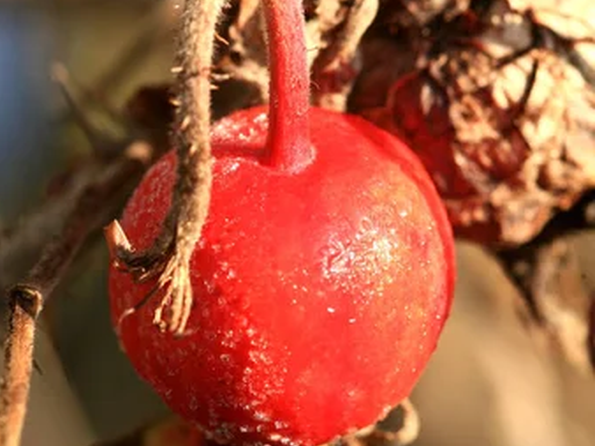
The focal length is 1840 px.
Ignore everything else; how wide is the rosehip fruit @ x=296, y=284? Answer in centimetres. About 2.1 cm
